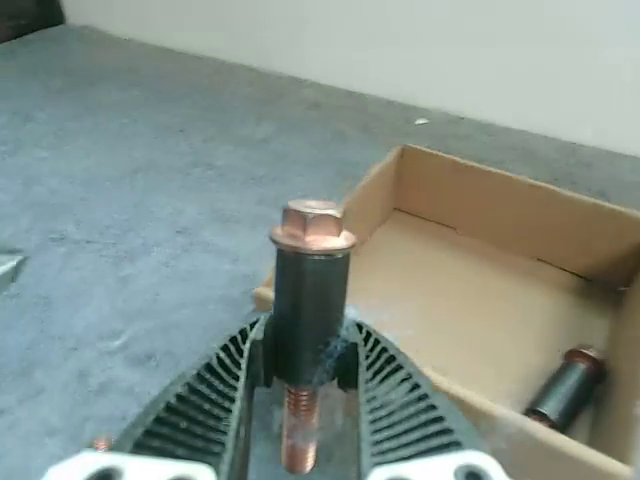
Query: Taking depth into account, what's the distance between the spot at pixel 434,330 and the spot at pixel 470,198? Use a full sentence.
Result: Measured in 3D, the distance from the spot at pixel 434,330 to the spot at pixel 470,198 is 8.8 centimetres.
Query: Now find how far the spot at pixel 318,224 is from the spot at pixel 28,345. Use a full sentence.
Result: The distance from the spot at pixel 28,345 to the spot at pixel 318,224 is 20.7 centimetres.
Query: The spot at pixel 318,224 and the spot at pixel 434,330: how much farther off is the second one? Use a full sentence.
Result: Measured from the camera, the spot at pixel 434,330 sits behind the spot at pixel 318,224 by 13.4 centimetres.
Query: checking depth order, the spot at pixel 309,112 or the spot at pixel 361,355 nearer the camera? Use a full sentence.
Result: For the spot at pixel 309,112 versus the spot at pixel 361,355, closer to the camera is the spot at pixel 361,355.
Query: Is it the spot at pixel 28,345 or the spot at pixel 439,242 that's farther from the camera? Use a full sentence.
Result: As for the spot at pixel 28,345 and the spot at pixel 439,242, the farther away is the spot at pixel 439,242.
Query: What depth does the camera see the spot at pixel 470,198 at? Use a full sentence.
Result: The range from the camera to the spot at pixel 470,198 is 27.5 centimetres.
